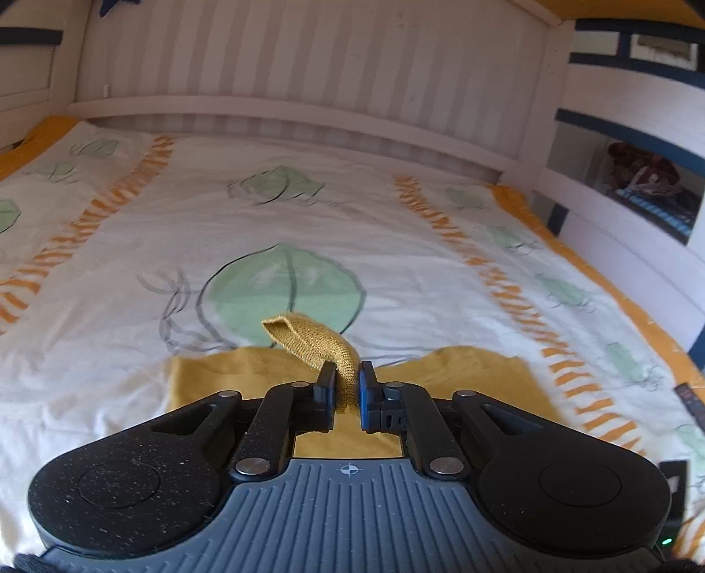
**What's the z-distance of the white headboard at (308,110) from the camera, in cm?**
101.4

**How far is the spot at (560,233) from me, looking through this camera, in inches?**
41.2

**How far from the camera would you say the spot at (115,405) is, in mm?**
245

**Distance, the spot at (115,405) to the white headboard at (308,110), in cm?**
107.6

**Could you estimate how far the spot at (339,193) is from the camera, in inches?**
35.1

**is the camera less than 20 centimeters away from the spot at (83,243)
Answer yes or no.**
no

